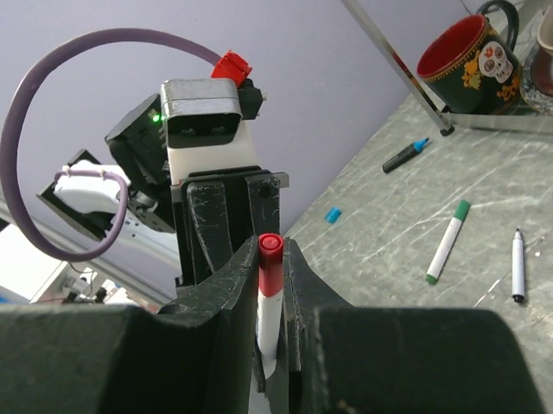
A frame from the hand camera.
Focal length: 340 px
Say how far the surface at <352, 147> is from the surface at <96, 228>. (in centimeters)
Answer: 59.0
Say how far the surface at <276, 336> is from the surface at <400, 26>. (in centimeters)
Answer: 82.1
Say how far the surface at <237, 228> is from the surface at <201, 147>. (in centimeters)
Answer: 5.7
is the surface at <96, 228> further away than 40 cm from cam
(yes/no)
Answer: Yes
